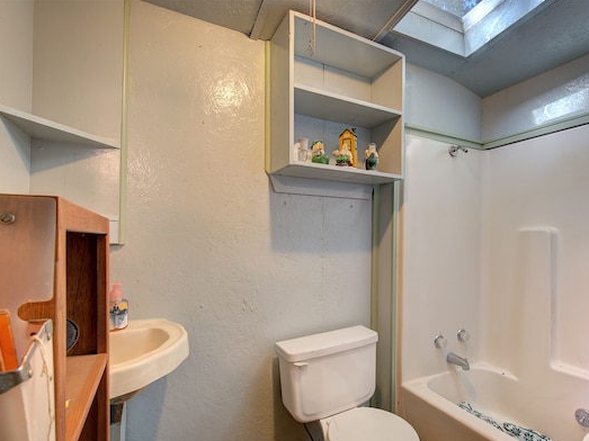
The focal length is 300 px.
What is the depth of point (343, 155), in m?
1.455
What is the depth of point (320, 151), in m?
1.406
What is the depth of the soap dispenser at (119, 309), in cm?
112.2
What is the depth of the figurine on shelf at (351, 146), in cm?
152.7
